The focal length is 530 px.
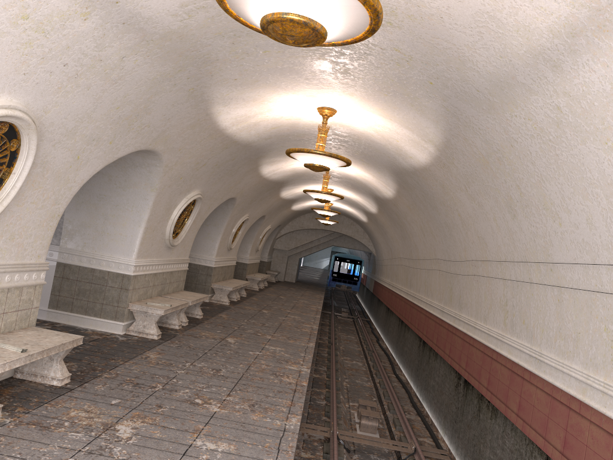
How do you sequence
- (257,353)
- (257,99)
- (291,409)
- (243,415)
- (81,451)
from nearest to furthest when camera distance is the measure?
1. (81,451)
2. (243,415)
3. (291,409)
4. (257,99)
5. (257,353)

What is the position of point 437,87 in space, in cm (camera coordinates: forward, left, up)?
(550, -136, 147)

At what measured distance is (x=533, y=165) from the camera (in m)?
5.05

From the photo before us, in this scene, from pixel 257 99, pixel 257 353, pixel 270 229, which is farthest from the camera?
pixel 270 229

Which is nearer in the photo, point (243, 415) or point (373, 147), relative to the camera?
point (243, 415)

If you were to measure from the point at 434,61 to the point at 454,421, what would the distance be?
640cm

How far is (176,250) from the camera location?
10.9m

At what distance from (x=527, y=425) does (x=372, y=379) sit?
329 inches

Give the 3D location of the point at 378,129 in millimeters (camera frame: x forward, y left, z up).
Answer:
(8209, -1115, 1560)

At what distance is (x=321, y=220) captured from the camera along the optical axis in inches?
871

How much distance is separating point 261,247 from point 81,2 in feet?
64.5

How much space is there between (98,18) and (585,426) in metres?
5.31

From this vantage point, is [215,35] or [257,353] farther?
[257,353]

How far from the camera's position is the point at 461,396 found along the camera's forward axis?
883cm

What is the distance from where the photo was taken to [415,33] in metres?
4.66

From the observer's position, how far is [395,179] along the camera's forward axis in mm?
11032

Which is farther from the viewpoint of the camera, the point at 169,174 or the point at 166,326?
the point at 166,326

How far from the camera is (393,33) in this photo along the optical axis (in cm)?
485

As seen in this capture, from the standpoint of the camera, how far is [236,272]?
20.7m

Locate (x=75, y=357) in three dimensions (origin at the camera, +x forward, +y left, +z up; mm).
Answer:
(6827, 2976, -1636)

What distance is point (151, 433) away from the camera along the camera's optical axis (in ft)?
15.7

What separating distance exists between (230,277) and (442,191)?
400 inches

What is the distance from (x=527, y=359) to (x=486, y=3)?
4.08 metres
